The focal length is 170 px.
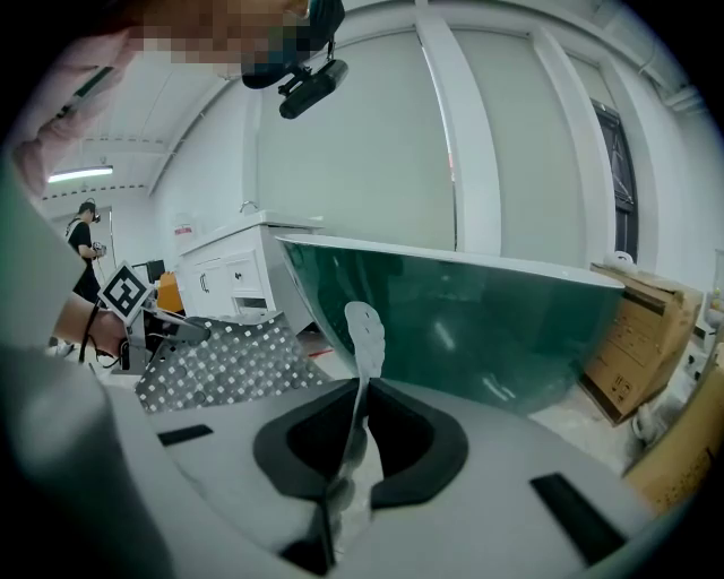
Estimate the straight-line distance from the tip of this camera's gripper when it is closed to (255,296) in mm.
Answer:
782

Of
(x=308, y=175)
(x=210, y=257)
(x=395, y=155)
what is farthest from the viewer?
(x=308, y=175)

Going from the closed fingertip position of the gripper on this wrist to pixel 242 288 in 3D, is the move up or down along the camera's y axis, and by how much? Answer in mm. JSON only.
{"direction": "up", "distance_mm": 67}

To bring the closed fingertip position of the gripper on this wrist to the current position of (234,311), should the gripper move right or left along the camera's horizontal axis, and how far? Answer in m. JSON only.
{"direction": "left", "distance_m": 0.695}

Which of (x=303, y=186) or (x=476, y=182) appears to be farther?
(x=303, y=186)

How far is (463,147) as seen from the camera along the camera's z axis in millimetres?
697

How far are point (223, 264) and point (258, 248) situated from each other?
29.7 cm

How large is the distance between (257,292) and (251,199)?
1.176m

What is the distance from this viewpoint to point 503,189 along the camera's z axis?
0.800 meters

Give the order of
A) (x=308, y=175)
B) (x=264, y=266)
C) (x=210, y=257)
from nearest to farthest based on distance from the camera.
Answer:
(x=264, y=266)
(x=210, y=257)
(x=308, y=175)

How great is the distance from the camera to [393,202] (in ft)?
3.507

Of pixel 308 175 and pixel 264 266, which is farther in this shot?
pixel 308 175

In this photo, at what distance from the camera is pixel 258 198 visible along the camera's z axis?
135.9 cm

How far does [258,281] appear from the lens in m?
0.673

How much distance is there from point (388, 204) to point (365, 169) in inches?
12.02

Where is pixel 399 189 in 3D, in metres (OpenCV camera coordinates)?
(0.244, -0.684, 1.028)

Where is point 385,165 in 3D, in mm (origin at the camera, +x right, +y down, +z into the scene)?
(148, -858, 1003)

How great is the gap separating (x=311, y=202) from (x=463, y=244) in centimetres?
112.6

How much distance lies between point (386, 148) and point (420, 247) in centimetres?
72.8

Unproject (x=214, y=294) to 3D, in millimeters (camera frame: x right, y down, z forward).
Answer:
(-899, 17, 839)

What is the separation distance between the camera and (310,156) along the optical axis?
111.7 cm

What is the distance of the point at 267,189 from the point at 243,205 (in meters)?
0.259

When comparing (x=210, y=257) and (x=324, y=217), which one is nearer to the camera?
(x=210, y=257)

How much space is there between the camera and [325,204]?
1.201m

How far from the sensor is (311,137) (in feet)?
3.487

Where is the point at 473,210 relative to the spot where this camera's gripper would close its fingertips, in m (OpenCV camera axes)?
(0.610, -0.497, 0.685)

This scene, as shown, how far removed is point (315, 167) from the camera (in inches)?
44.72
